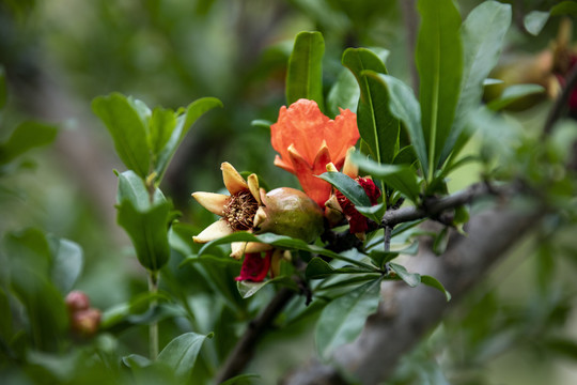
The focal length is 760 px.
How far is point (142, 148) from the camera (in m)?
0.313
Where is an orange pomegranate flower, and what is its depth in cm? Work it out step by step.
Position in the image: (312, 143)
Edge pixels: (310, 101), (321, 206)
Apparent size = √((321 − 310)² + (206 − 101)²) = 106 px
Physical size ≈ 4.0 cm
Depth = focal length × physical size ÷ apparent size = 760 × 4.0 ÷ 106 = 28.7 cm
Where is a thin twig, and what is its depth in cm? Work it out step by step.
Position in the image: (439, 204)
Edge pixels: (380, 222), (510, 186)
Apparent size = √((510 − 380)² + (222 − 186)²) = 135 px
Physical size ≈ 4.8 cm
Depth = focal length × physical size ÷ apparent size = 760 × 4.8 ÷ 135 = 27.0 cm
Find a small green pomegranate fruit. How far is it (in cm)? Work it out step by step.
Position in the image: (289, 214)
Edge pixels: (259, 208), (323, 224)
Apparent size = √((323 − 259)² + (224 − 208)²) = 66 px
Physical size ≈ 2.4 cm
Depth = focal length × physical size ÷ apparent size = 760 × 2.4 ÷ 66 = 27.6 cm
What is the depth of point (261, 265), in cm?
28.6
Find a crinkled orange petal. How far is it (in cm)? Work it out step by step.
Position in the image: (299, 129)
Edge pixels: (281, 158), (315, 102)
Apparent size = √((315 − 281)² + (158 − 102)²) = 66 px
Physical size ≈ 2.5 cm
Depth = focal length × physical size ÷ apparent size = 760 × 2.5 ÷ 66 = 28.8 cm
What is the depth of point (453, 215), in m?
0.290
